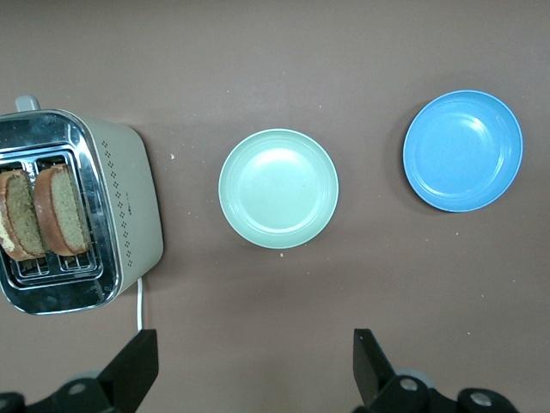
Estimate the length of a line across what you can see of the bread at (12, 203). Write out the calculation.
Physical span ≈ 10.0 cm
Edge pixels: (6, 171), (25, 259)
Apparent span = √((25 - 6)² + (259 - 171)²) = 90 px
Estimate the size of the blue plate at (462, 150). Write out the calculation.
Physical span ≈ 19.7 cm
Edge pixels: (462, 90), (462, 211)
Apparent span = 211 - 90 = 121 px
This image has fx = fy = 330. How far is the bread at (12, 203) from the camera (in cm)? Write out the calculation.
Depth = focal length · physical span / apparent span = 330 · 10.0 / 90 = 36.7 cm
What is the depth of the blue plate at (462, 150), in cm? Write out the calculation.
Depth = focal length · physical span / apparent span = 330 · 19.7 / 121 = 53.7 cm
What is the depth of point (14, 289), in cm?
40.8
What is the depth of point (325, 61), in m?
0.547
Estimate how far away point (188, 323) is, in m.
0.610
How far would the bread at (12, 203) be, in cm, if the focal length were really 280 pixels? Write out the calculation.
Depth = focal length · physical span / apparent span = 280 · 10.0 / 90 = 31.1 cm
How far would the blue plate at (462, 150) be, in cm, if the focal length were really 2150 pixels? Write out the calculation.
Depth = focal length · physical span / apparent span = 2150 · 19.7 / 121 = 350.0 cm
